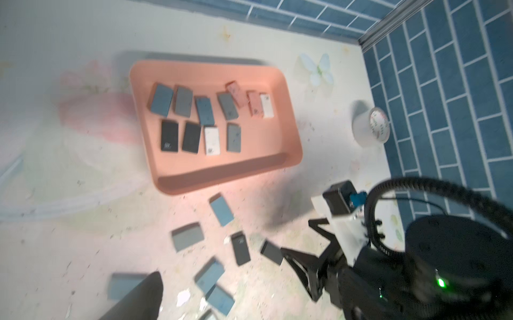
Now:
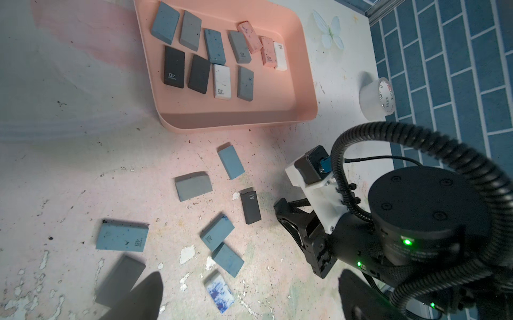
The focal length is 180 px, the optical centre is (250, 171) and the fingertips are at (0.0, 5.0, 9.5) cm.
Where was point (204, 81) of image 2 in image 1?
[196, 143]
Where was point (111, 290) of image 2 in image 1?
out of view
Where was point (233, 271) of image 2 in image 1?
[225, 310]
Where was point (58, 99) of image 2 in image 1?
[78, 179]
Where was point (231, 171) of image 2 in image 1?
[222, 219]
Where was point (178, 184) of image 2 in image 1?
[174, 237]
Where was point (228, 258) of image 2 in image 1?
[220, 299]
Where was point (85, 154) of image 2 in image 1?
[98, 221]
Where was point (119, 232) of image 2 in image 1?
[125, 283]
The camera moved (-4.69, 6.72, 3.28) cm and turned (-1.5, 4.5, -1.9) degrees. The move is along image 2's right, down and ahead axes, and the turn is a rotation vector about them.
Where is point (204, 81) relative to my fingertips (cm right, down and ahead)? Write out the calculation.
Match in image 1: (196, 143)
Lens distortion: small
Corrected for the turn = (196, 143) rotated by (1.5, -4.5, 1.9) degrees = (181, 135)
Shift in y = 135 - 81 = 54 px
Pixels from centre = 135 - 171 = -36 px
Depth = (focal length × move down - pixels from centre × move ahead) / shift = (180 × 6.72 - (-36) × 3.28) / 54 = (1209.6 - (-118.08)) / 54 = 1327.68 / 54 = 24.6 cm
Right of the camera ≈ -6.3 cm
Down from the camera ≈ -11.6 cm
From the fingertips = (right, down, depth) - fingertips = (-6.3, -11.6, 24.6) - (0.0, 5.0, 9.5) = (-6.3, -16.6, 15.1) cm
Between the fingers? no
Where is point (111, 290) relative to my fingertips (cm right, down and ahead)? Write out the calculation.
Match in image 1: out of view, so can't triangulate
Estimated depth ≈ 19.1 cm
Right of the camera ≈ -14.9 cm
Down from the camera ≈ 11.9 cm
From the fingertips = (right, down, depth) - fingertips = (-14.9, 11.9, 19.1) - (0.0, 5.0, 9.5) = (-14.9, 6.9, 9.6) cm
Between the fingers? no
